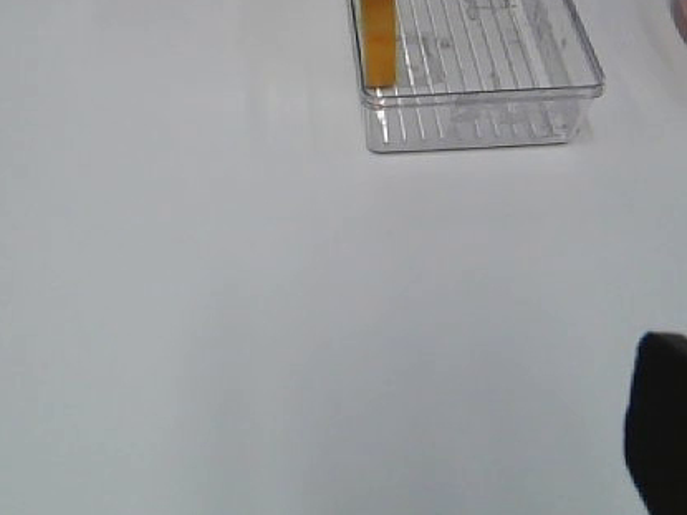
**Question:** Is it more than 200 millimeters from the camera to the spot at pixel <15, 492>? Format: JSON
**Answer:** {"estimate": true}

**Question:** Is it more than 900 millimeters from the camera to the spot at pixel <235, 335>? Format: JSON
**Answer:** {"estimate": false}

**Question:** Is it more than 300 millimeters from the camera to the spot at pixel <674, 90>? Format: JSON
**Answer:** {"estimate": true}

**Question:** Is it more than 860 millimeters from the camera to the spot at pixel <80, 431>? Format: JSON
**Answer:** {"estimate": false}

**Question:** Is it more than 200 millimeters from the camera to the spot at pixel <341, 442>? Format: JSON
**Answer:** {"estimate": true}

